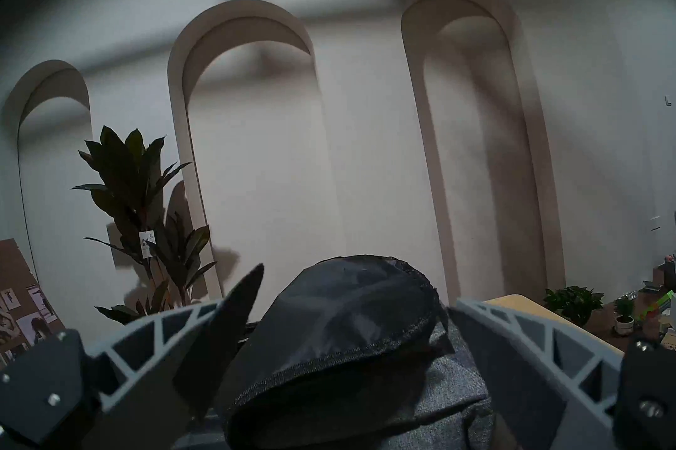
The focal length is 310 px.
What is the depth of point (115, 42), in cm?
144.8
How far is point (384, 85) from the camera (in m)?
1.608
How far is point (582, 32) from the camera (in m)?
1.704
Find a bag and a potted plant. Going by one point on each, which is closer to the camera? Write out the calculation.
Bag: at (354, 406), depth ≈ 19.7 cm
Potted plant: at (572, 302), depth ≈ 152.8 cm
Compare the depths: 19.7 < 152.8
Closer: bag
